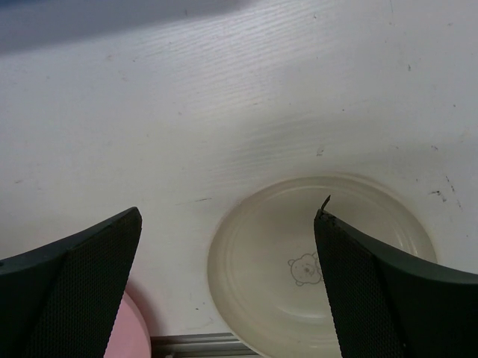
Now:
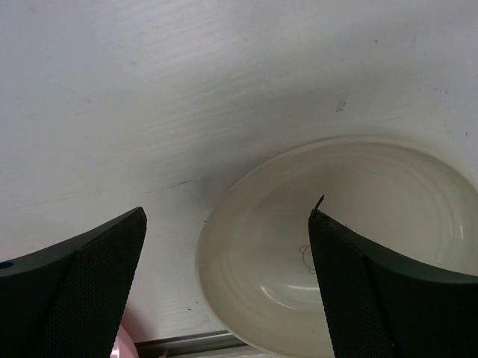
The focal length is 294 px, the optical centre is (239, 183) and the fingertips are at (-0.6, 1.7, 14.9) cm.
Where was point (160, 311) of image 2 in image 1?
[173, 307]
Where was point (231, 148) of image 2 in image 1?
[240, 175]
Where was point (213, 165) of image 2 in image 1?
[227, 188]
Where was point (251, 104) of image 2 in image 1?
[257, 145]
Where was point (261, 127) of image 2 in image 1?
[262, 162]
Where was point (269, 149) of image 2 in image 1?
[268, 178]
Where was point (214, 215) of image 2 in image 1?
[223, 227]
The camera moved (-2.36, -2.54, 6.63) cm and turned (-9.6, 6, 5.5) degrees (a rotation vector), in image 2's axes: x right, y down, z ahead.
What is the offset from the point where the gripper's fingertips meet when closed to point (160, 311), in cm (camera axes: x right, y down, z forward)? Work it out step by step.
Match in image 1: (173, 307)
Lens distortion: small
Corrected for the turn = (173, 307) rotated by (9.6, -6, -5.5) degrees = (154, 262)
Parallax in y = 262 - 311 = -49 px
Pixels from centre = 262 - 183 = 79 px
Depth = (focal length × move down - pixels from centre × move ahead) / parallax = (294 × (-2.54) - 79 × 6.63) / (-49) = (-746.76 - 523.77) / (-49) = -1270.53 / (-49) = 25.9 cm
Right of the camera = (x - centre x) × depth / focal length = (160 - 239) × 25.9 / 294 = -7.0 cm
Down from the camera = (y - centre y) × depth / focal length = (311 - 183) × 25.9 / 294 = 11.3 cm
From the fingertips = (right, down, depth) - fingertips = (-7.0, 11.3, 25.9) - (-0.6, 1.7, 14.9) = (-6.4, 9.6, 11.0) cm
Would closing now pinch that exact spot? no
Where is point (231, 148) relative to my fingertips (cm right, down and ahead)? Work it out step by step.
Match in image 1: (240, 175)
Lens distortion: small
Corrected for the turn = (240, 175) rotated by (9.6, -6, -5.5) degrees = (206, 126)
Parallax in x = 206 - 231 = -25 px
Pixels from centre = 206 - 239 = -33 px
Depth = (focal length × move right - pixels from centre × move ahead) / parallax = (294 × (-2.36) - (-33) × 6.63) / (-25) = (-693.84 - (-218.79)) / (-25) = -475.05 / (-25) = 19.0 cm
Right of the camera = (x - centre x) × depth / focal length = (231 - 239) × 19.0 / 294 = -0.5 cm
Down from the camera = (y - centre y) × depth / focal length = (148 - 183) × 19.0 / 294 = -2.3 cm
From the fingertips = (right, down, depth) - fingertips = (-0.5, -2.3, 19.0) - (-0.6, 1.7, 14.9) = (0.1, -4.0, 4.1) cm
Would closing now pinch that exact spot? no
